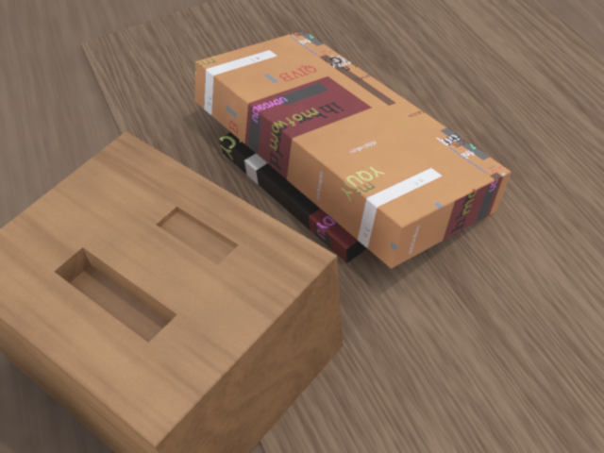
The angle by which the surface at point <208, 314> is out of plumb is 90 deg.
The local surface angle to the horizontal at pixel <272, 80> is 14 deg.
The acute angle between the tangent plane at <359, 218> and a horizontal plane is 76 deg.
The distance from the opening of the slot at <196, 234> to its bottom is 0.3 cm.
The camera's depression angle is 50 deg.
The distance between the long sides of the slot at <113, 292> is 1.5 cm.
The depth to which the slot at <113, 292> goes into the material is 1.2 cm.
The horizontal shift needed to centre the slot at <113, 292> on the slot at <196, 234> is 4.0 cm.
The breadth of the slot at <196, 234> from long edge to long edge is 1.2 cm.
